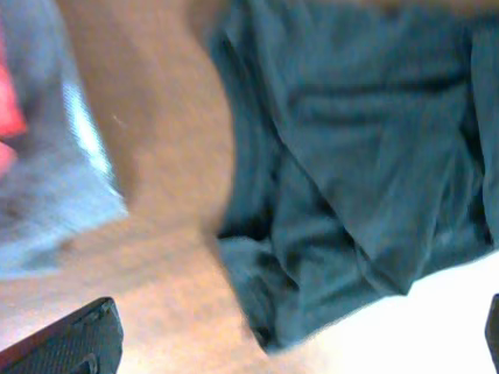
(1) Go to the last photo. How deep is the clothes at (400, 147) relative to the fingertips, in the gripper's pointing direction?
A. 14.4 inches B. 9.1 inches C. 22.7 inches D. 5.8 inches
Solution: B.
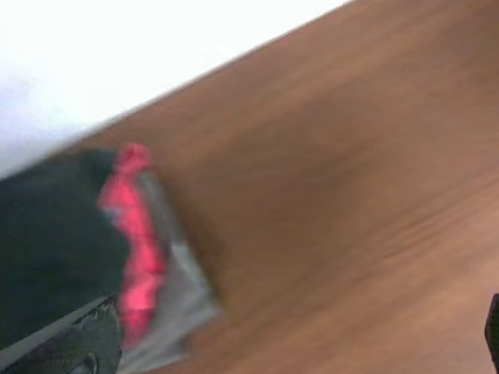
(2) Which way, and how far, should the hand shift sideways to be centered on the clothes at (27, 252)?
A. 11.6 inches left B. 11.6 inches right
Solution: A.
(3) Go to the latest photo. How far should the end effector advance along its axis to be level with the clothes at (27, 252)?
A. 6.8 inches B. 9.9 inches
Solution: B.
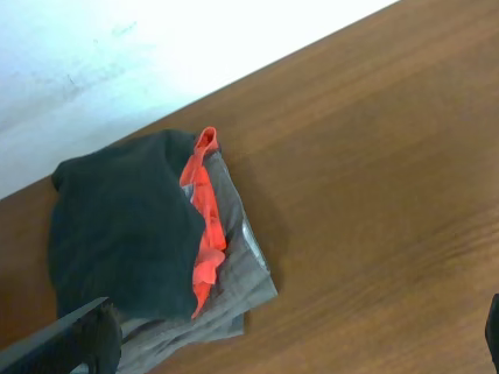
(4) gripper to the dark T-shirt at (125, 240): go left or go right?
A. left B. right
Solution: A.
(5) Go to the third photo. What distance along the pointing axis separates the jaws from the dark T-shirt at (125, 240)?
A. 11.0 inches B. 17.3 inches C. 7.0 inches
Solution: A.
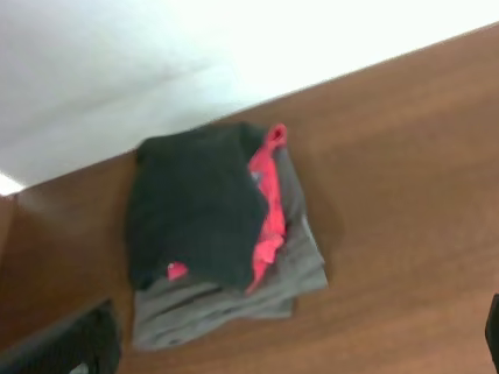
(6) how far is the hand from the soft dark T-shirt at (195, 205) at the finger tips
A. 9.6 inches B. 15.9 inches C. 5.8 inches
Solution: B.
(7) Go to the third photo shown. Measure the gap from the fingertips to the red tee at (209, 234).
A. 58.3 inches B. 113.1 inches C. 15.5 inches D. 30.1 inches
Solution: C.
